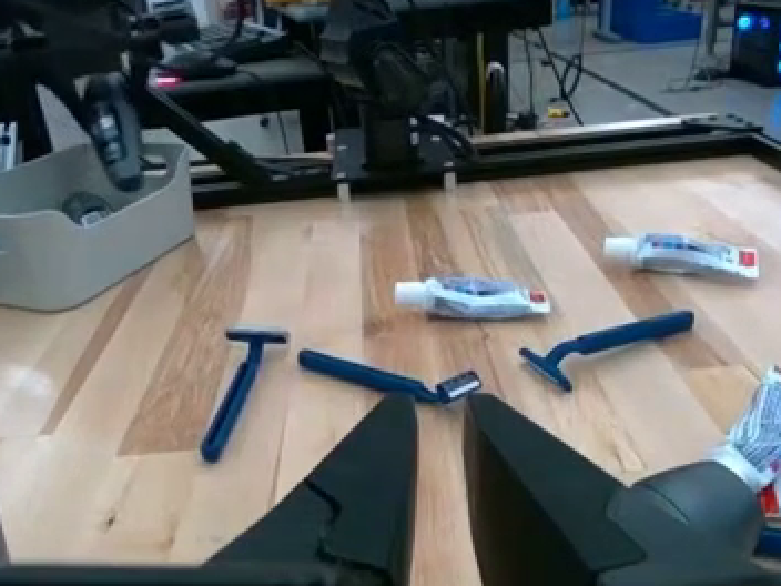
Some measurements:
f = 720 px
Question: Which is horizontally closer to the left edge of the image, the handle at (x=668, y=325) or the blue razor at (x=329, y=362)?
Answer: the blue razor

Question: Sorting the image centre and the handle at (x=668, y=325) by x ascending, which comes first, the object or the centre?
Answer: the centre

